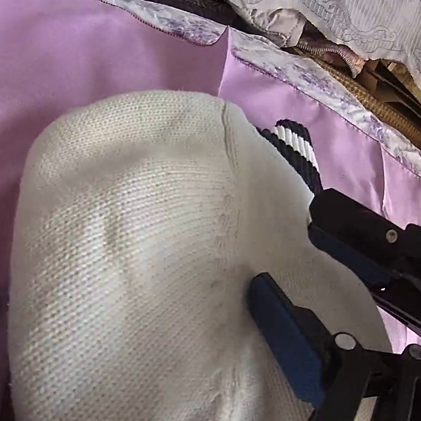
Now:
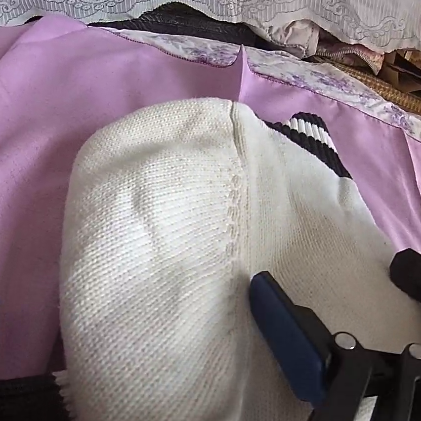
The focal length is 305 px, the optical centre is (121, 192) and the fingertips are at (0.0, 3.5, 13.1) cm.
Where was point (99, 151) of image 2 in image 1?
[61, 148]
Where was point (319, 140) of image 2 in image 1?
[305, 156]
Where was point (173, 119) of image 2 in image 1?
[155, 113]
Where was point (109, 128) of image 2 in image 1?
[75, 116]
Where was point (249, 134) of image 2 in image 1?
[241, 142]
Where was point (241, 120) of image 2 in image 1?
[234, 124]
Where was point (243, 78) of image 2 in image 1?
[226, 64]
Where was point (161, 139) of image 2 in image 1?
[139, 137]
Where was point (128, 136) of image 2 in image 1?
[99, 130]
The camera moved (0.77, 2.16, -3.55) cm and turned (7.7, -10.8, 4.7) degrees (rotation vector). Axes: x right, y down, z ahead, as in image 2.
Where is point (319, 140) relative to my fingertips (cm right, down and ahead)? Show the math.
In image 1: (305, 156)
Lens distortion: too large to triangulate
Estimated depth ≈ 18.4 cm
Right of the camera ≈ 14.3 cm
Down from the camera ≈ -3.8 cm
Offset = (right, down, depth) − fingertips = (14.3, -3.8, 18.4) − (0.0, 3.5, 13.1) = (14.3, -7.3, 5.3) cm
Would closing now pinch that exact spot? no
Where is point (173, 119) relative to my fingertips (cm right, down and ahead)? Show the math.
In image 1: (155, 113)
Lens distortion: small
Corrected for the turn = (155, 113) rotated by (-7.7, 10.8, -4.7) degrees = (208, 149)
Parallax in x = 208 − 173 = 35 px
Pixels from centre = 208 − 121 = 87 px
Depth = (focal length × move right − pixels from centre × move ahead) ÷ parallax = (305 × 0.77 − 87 × (-3.55)) ÷ 35 = (234.85 − (-308.85)) ÷ 35 = 543.7 ÷ 35 = 15.5 cm
Right of the camera = (x − centre x) × depth ÷ focal length = (173 − 121) × 15.5 ÷ 305 = 2.6 cm
Down from the camera = (y − centre y) × depth ÷ focal length = (119 − 192) × 15.5 ÷ 305 = -3.7 cm
Offset = (right, down, depth) − fingertips = (2.6, -3.7, 15.5) − (0.0, 3.5, 13.1) = (2.6, -7.2, 2.4) cm
Would closing now pinch that exact spot? no
